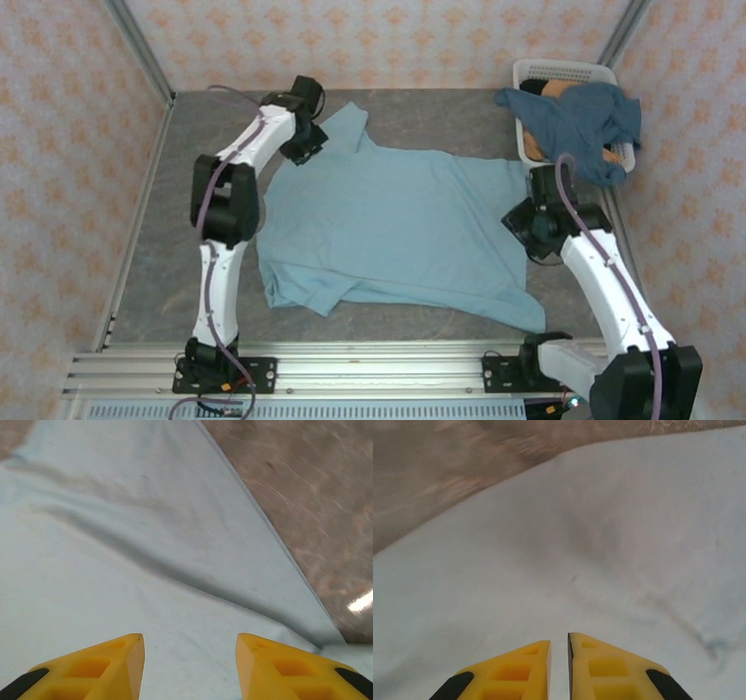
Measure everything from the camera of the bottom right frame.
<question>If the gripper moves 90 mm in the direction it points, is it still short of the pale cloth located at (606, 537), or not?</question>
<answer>No.</answer>
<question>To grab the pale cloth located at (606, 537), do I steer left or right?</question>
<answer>I'm going with right.</answer>
